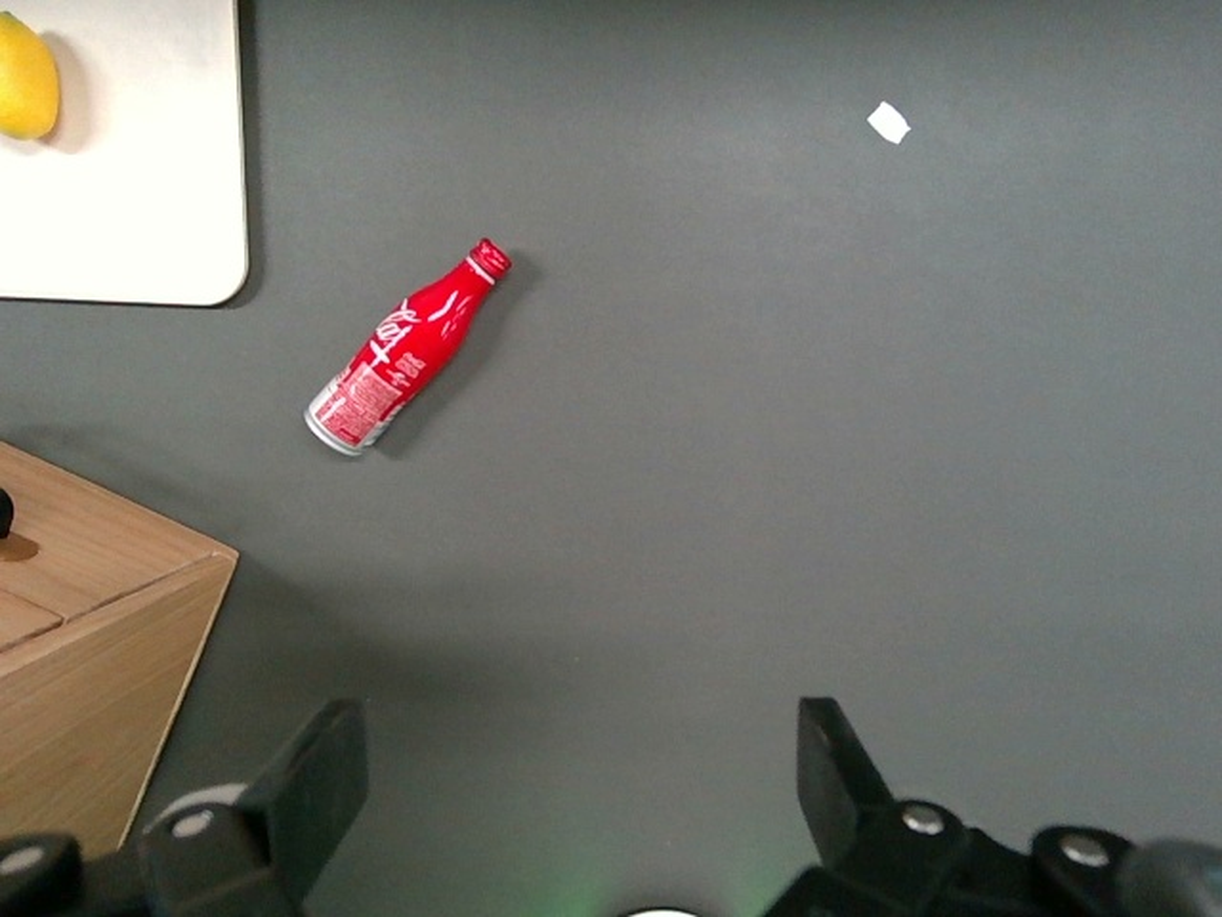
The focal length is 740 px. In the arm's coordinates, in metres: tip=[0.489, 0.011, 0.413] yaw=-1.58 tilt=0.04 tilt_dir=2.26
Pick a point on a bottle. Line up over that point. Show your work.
Bottle: at (413, 342)
Going straight down, the gripper lands at: (625, 445)
Offset right in the picture: about -0.142 m
Offset up in the picture: about 0.082 m
Picture right, in the arm's axes = (cos(yaw), sin(yaw)) = (cos(-1.58), sin(-1.58)) = (-0.009, -1.000)
Picture up, in the arm's axes = (-sin(yaw), cos(yaw)) = (1.000, -0.009)
Move = offset right * picture right + offset up * picture up = -0.142 * (-0.009, -1.000) + 0.082 * (1.000, -0.009) = (0.083, 0.141) m
Goal = tip + move = (0.489, 0.011) + (0.083, 0.141) = (0.572, 0.152) m
Distance to move = sqrt(0.083^2 + 0.141^2) = 0.164 m
Lined up to begin with (within 0.02 m)? 0.164 >= 0.02, so no
